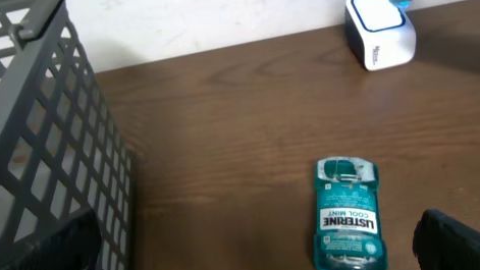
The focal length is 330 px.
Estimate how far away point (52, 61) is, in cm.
26.0
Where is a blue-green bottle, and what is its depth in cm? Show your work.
Location: (350, 246)
Edges: (316, 226), (380, 223)
Apparent size = √((380 - 316)² + (226 - 223)²) = 64 px
Physical size ≈ 6.5 cm
Distance = focal length · physical size / apparent size = 330 · 6.5 / 64 = 33.5 cm
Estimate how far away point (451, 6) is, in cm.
66.8
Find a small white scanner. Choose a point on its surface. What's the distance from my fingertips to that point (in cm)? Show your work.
Where the fingertips would meet: at (250, 227), depth ≈ 9.5 cm
Small white scanner: at (379, 30), depth ≈ 53.3 cm
Forward = object depth - fingertip depth = 53.3 - 9.5 = 43.8 cm
Right of the fingertips ≈ 20.3 cm
Down from the fingertips ≈ -16.4 cm
Straight-line distance = √(forward² + right² + down²) = √(43.8² + 20.3² + (-16.4)²) = 51.0 cm
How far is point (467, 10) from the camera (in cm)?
65.1
